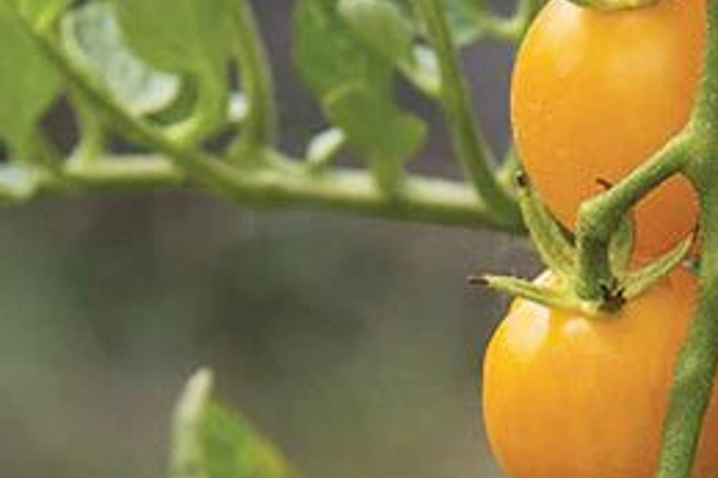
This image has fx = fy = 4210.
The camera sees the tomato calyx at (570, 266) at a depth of 43.1 cm.
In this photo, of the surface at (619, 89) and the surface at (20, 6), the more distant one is the surface at (20, 6).
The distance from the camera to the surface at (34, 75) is 59.2 cm.
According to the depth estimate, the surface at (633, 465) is 42.5 cm from the camera.
